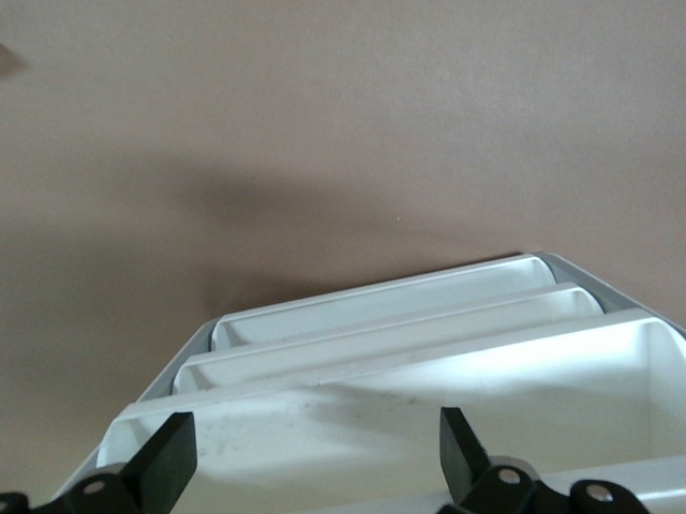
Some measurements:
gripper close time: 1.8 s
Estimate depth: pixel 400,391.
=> 18.5 cm
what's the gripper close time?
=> The gripper close time is 1.8 s.
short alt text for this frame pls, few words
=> White plastic drawers by a beige surface
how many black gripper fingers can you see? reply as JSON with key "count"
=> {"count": 2}
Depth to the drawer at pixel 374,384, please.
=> 18.5 cm
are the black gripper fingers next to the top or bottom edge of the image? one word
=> bottom
